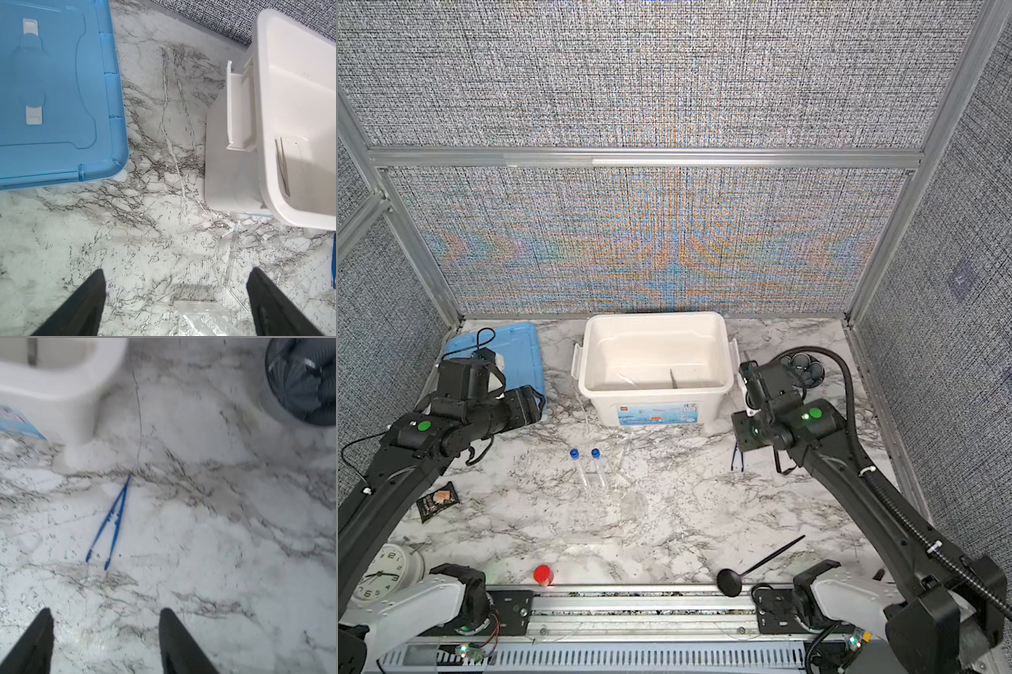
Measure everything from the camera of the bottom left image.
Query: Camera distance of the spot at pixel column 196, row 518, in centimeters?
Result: Somewhere near 29.3cm.
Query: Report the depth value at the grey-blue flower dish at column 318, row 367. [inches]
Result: The grey-blue flower dish at column 318, row 367 sits about 12.4in away.
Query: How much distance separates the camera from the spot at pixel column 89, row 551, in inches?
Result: 9.9in.
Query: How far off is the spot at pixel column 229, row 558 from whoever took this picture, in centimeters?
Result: That's 30.3cm.
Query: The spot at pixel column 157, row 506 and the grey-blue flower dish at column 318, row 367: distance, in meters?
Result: approx 0.242m
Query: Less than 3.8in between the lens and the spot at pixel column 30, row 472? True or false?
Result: False.
